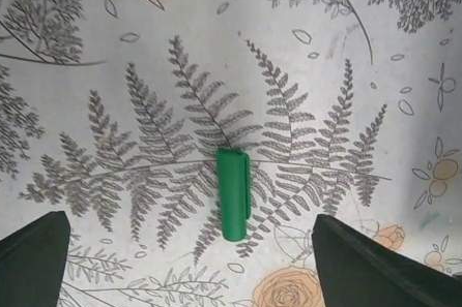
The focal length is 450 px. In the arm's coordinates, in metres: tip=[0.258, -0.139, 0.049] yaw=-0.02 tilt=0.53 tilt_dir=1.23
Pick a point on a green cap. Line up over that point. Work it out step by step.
Green cap: at (231, 159)
Spot straight below the gripper: (175, 174)
Gap right in the image: about 0.022 m
Gap up in the image: about 0.008 m
Image right, in the arm's axes = (cos(yaw), sin(yaw)) = (cos(-0.02), sin(-0.02)) = (1.000, -0.020)
Image up, in the arm's axes = (-sin(yaw), cos(yaw)) = (0.020, 1.000)
Move = gap right * image right + gap up * image up = 0.022 * (1.000, -0.020) + 0.008 * (0.020, 1.000) = (0.022, 0.008) m
New position = tip + move = (0.258, -0.139) + (0.022, 0.008) = (0.280, -0.131) m
Distance to move = sqrt(0.022^2 + 0.008^2) = 0.023 m
Lined up before moving (within 0.02 m)? 0.023 >= 0.02, so no
